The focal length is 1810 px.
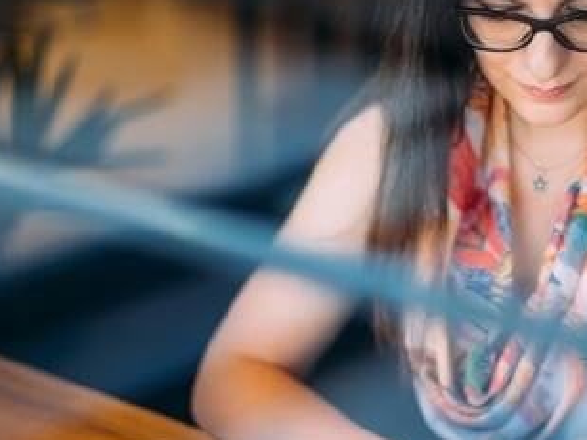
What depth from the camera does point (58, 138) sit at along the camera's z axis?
4.12ft

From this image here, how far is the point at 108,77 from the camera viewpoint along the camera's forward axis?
2.14 meters

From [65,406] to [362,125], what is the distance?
0.22m

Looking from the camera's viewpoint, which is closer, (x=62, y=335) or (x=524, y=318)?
(x=524, y=318)

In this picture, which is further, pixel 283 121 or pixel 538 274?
pixel 283 121

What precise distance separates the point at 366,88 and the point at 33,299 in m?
0.27

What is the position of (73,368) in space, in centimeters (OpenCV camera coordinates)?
(-12, 8, 99)

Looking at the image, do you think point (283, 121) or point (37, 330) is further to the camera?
point (283, 121)

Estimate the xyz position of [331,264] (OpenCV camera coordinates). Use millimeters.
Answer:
(18, 21, 839)

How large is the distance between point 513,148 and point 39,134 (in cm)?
44

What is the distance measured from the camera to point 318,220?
841mm

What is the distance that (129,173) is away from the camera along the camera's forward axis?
100 cm

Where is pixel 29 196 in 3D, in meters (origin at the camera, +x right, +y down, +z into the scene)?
(-0.12, -0.01, 0.82)

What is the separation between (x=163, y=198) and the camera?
0.87 m

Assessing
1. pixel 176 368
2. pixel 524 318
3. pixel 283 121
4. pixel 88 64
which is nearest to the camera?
pixel 524 318

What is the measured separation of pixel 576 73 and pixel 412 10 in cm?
10

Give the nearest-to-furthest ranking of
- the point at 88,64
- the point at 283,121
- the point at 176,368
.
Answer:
the point at 176,368 < the point at 283,121 < the point at 88,64

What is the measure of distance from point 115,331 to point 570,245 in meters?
0.30

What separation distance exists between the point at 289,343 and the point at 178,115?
0.69 metres

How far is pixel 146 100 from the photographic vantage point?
1635 mm

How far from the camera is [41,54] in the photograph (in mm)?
1877

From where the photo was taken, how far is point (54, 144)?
119 cm

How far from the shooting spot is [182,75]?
2557mm
